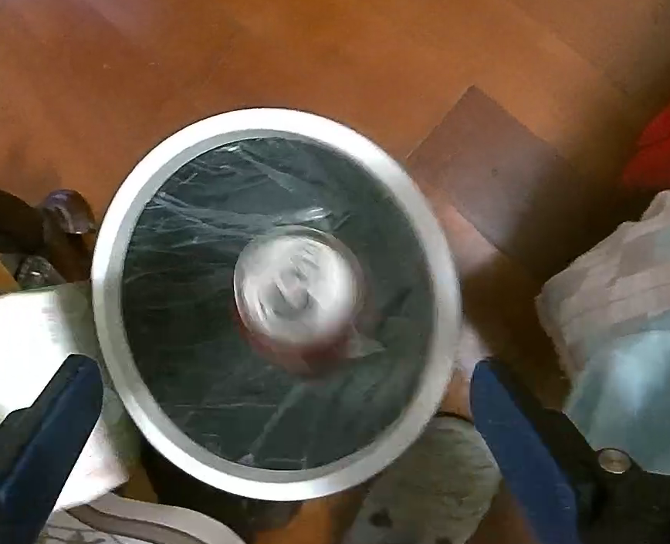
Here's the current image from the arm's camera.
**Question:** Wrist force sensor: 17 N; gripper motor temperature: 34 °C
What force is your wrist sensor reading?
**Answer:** The wrist force sensor reads 17 N.

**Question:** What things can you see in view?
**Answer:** A can, a round bin, gripper fingers, fabric, wooden floor

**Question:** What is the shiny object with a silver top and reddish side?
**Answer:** A drink can

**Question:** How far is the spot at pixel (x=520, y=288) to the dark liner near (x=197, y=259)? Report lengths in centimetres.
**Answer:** roughly 33.9 cm

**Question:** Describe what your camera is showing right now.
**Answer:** Two dark blue gripper fingers are positioned over a round, silver-rimmed container with a drink can above its dark, plastic-lined interior, on a reddish-brown floor.

